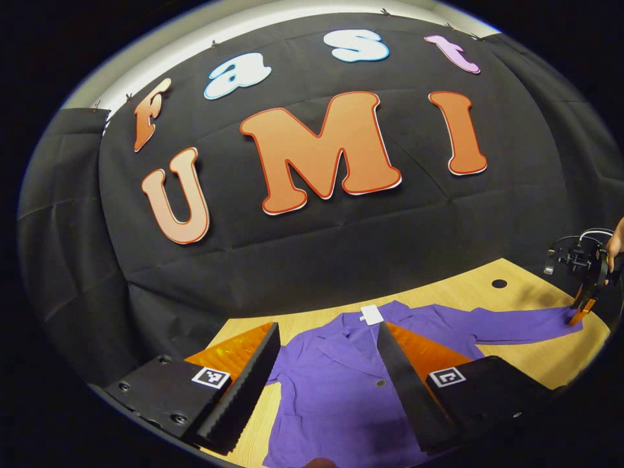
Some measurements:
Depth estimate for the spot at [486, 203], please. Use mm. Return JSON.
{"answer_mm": 506}
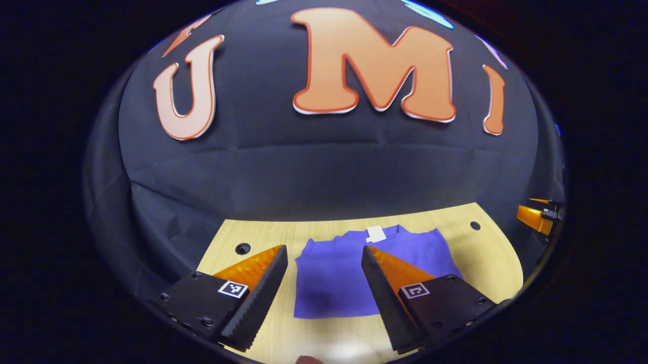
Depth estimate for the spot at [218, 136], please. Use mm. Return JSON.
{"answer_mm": 303}
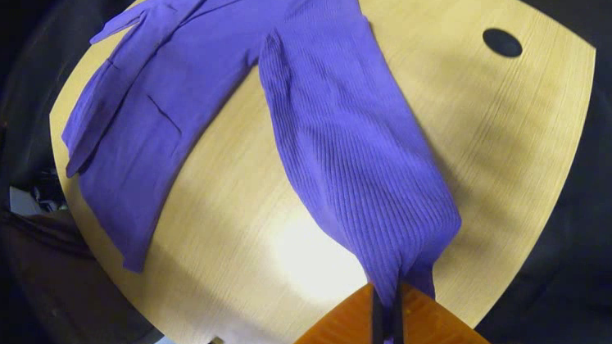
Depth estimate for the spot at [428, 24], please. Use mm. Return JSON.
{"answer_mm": 247}
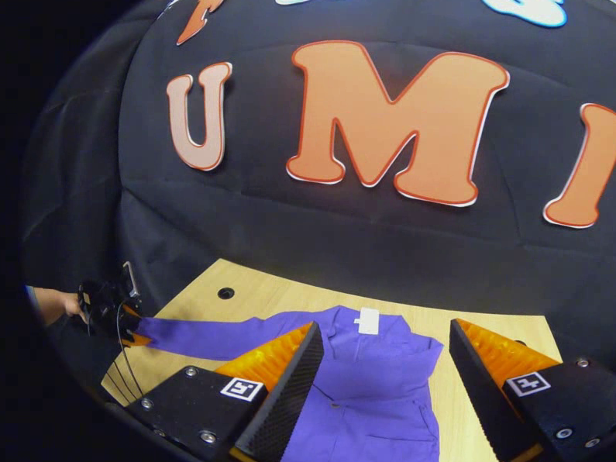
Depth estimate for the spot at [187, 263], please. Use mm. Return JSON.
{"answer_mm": 800}
